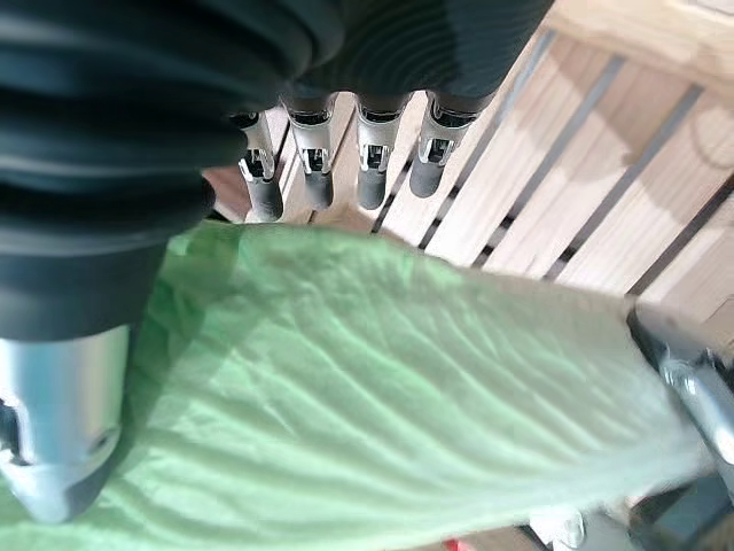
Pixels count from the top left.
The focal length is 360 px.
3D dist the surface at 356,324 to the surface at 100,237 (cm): 7.0
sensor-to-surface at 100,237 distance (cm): 4.9
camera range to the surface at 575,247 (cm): 44.6
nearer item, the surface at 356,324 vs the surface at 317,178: surface at 356,324
